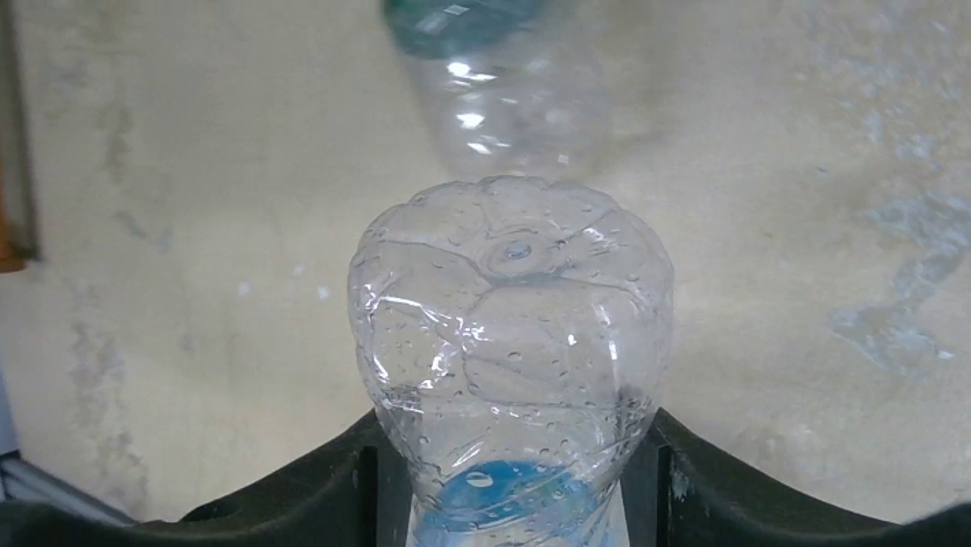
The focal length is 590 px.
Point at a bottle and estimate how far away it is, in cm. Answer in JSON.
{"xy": [514, 328], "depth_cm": 11.0}
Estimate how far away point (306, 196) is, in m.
0.320
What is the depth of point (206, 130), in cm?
35.0
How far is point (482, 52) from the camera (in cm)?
20.9
